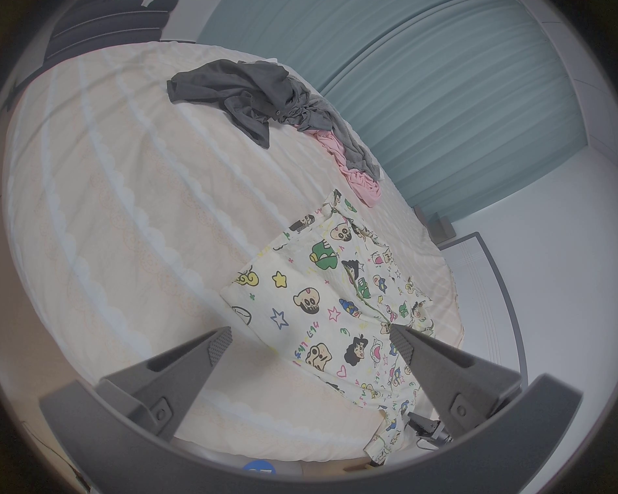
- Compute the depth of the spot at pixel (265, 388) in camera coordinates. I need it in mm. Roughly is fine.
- 144 mm
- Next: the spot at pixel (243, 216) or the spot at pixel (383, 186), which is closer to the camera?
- the spot at pixel (243, 216)
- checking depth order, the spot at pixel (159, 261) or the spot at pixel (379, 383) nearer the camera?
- the spot at pixel (159, 261)
